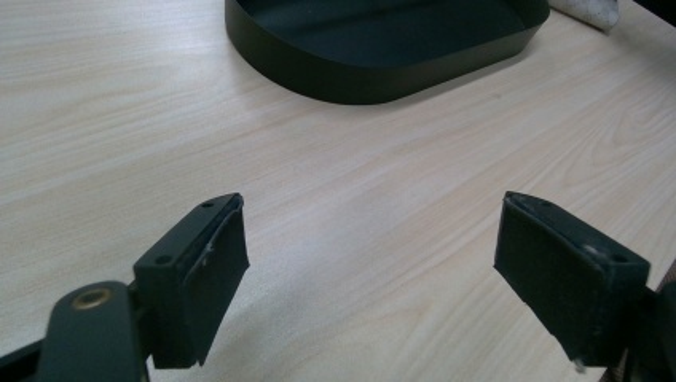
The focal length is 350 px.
**Looking from the camera, how much further away is pixel [133, 27] than pixel [534, 282]? A rough figure will do.**
Pixel [133, 27] is 0.12 metres farther back.

**Am I right that pixel [201, 209] is closer to the camera than pixel [496, 312], or not? Write 1 for yes and 0 for no.**
1

**What's the distance from my viewpoint to pixel [131, 61]? A rough figure will do.**
Roughly 0.19 metres from the viewpoint.

**How far does the camera sit from pixel [416, 365]? A rough figure will do.**
That's 0.14 metres.

